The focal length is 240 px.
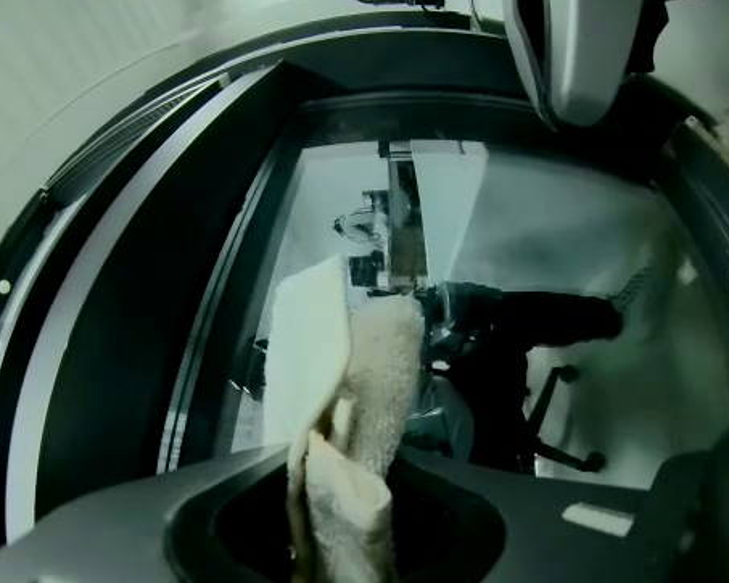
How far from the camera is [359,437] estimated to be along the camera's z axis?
0.235 feet

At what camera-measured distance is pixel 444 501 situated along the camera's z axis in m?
0.051

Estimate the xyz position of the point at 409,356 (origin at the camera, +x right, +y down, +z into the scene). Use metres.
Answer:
(0.018, 0.025, 0.091)

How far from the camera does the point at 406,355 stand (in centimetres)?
9.0

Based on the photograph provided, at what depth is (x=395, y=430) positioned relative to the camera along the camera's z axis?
0.075 m

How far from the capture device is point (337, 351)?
0.268ft

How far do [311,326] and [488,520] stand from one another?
0.268 feet

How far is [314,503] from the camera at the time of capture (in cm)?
5.9

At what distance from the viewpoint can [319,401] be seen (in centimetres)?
7.5

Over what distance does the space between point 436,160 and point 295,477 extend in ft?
1.685

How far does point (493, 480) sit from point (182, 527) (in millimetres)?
74

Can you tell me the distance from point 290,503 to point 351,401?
1.68 inches

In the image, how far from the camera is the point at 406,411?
80mm

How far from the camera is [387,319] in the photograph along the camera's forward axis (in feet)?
0.319

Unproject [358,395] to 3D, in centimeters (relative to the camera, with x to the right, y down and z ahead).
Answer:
(-0.2, 3.6, 7.9)

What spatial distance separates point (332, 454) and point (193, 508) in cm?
4.3

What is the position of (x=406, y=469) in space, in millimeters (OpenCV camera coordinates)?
(14, 54, 63)

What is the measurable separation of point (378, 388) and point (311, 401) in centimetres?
2.4
